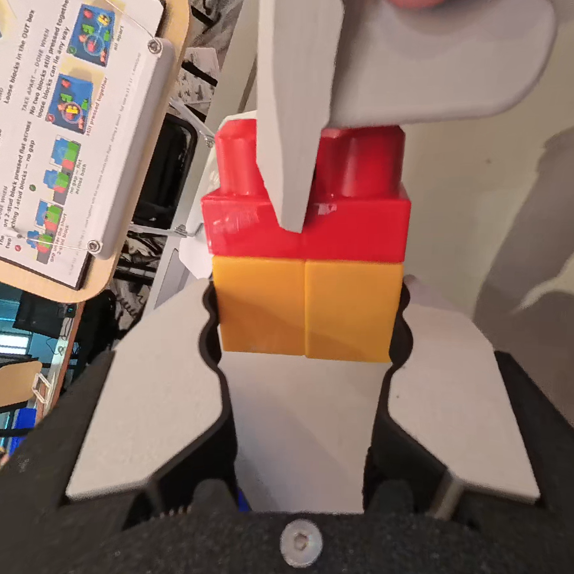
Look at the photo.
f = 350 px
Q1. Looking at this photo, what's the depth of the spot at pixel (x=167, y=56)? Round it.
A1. The spot at pixel (x=167, y=56) sits 13 in from the camera.

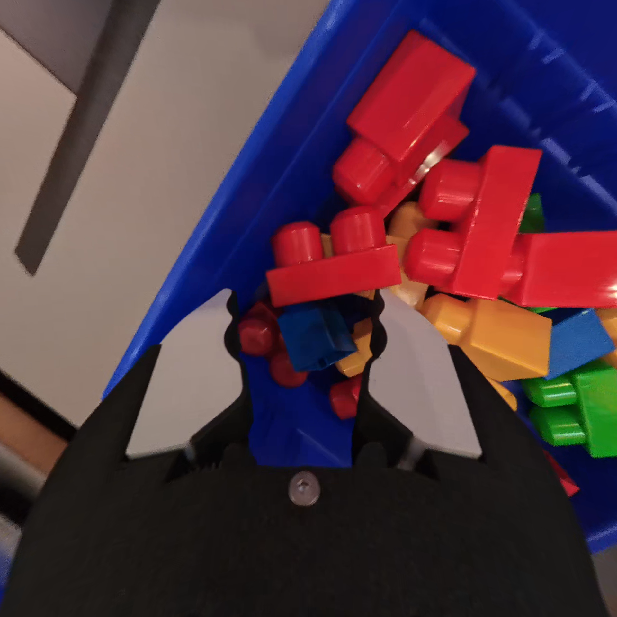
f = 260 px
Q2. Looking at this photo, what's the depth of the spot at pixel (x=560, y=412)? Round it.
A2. The spot at pixel (x=560, y=412) sits 7 in from the camera.

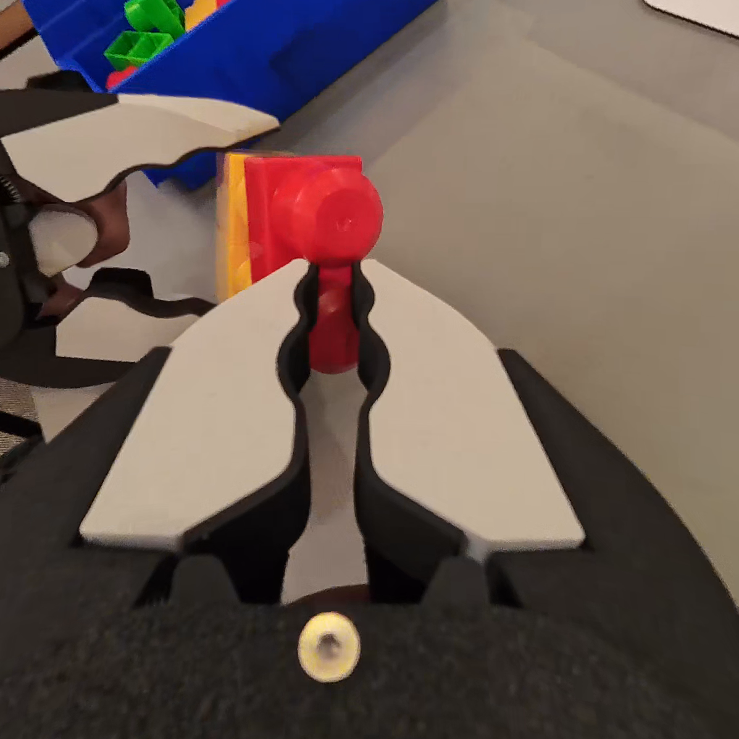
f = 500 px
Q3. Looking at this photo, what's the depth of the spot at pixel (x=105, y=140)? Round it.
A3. The spot at pixel (x=105, y=140) sits 6 in from the camera.

